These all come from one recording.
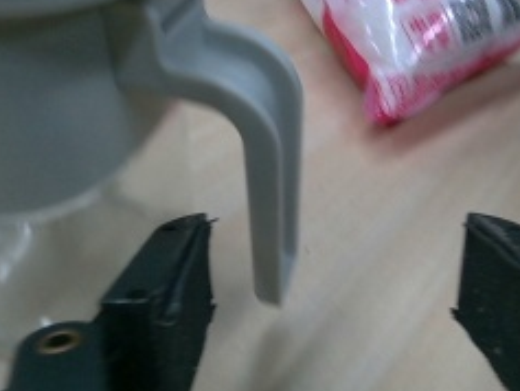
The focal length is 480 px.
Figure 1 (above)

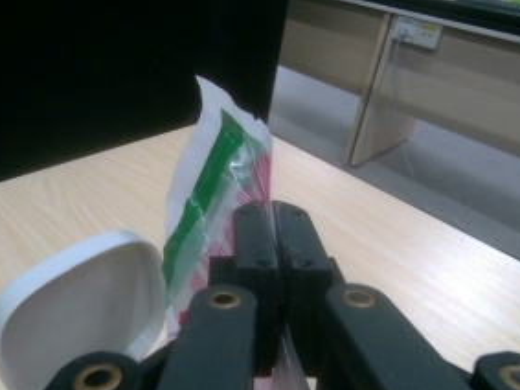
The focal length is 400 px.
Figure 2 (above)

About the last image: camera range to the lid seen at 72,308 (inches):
5.9
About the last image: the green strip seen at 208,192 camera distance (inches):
5.9
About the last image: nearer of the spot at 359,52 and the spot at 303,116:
spot at 359,52
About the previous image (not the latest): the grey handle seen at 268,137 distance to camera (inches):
3.8
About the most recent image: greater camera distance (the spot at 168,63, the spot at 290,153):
spot at 168,63
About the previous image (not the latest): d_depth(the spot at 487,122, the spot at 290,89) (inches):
5.3
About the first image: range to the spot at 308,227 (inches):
7.2
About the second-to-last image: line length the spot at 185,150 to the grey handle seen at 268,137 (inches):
4.8
